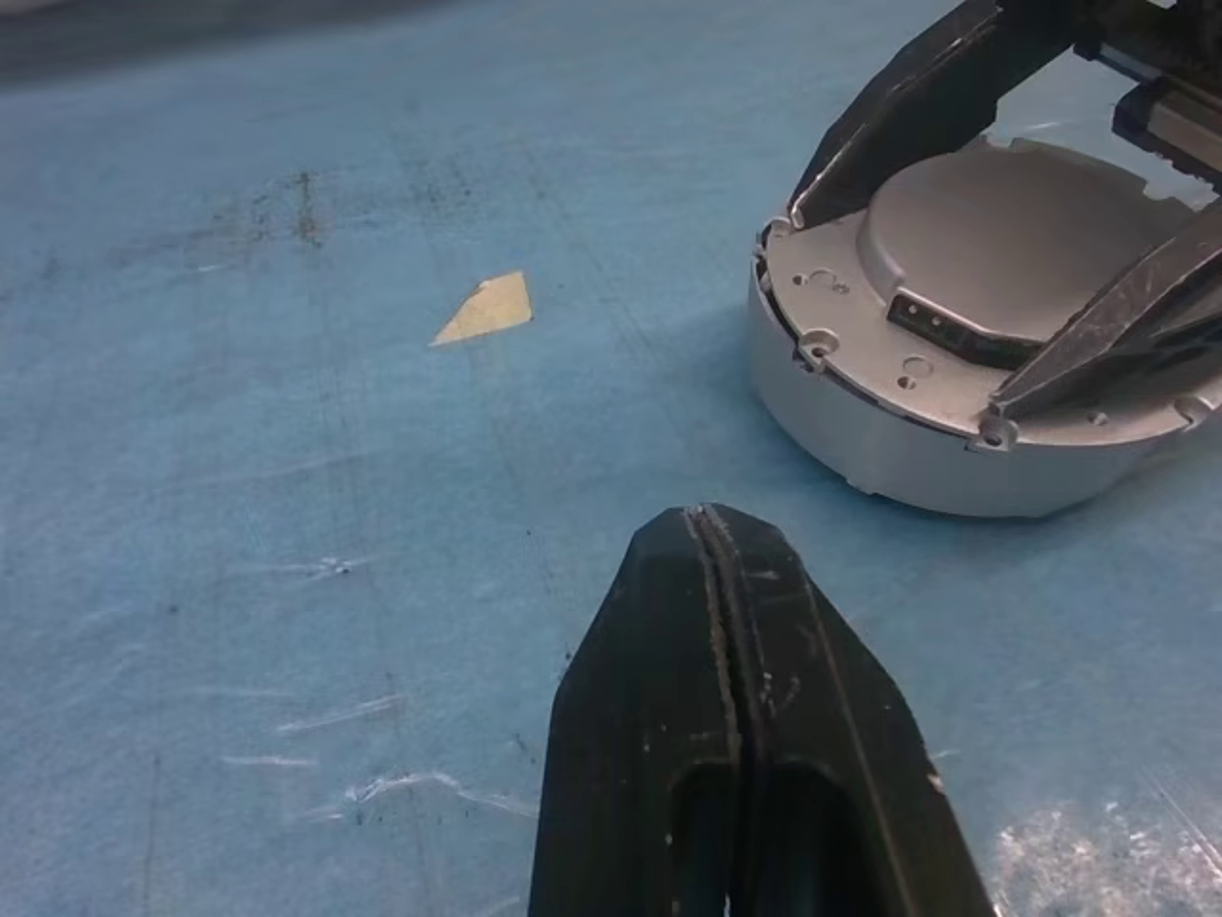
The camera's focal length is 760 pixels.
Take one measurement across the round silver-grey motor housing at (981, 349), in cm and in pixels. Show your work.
Real size ≈ 7.8 cm
Endpoints: (946, 156), (1012, 515)
Apparent size = √((1012 - 946)² + (515 - 156)²) = 365 px
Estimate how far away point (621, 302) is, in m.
0.219
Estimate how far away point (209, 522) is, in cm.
17.5
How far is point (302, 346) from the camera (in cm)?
21.7
